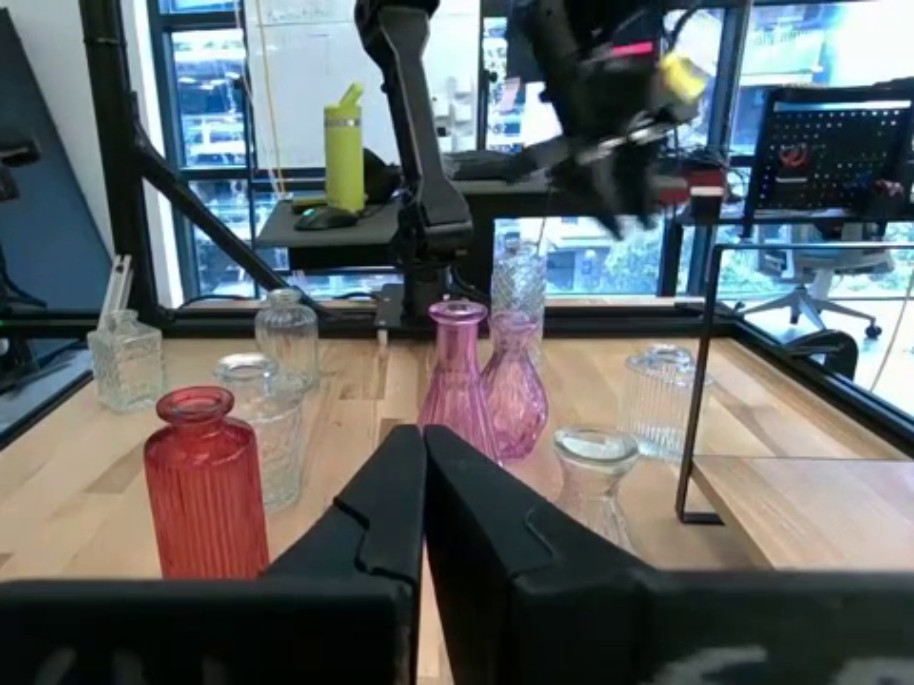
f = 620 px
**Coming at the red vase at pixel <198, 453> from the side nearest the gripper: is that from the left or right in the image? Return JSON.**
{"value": "right"}

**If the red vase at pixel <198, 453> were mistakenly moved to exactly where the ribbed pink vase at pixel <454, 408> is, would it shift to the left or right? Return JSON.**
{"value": "right"}

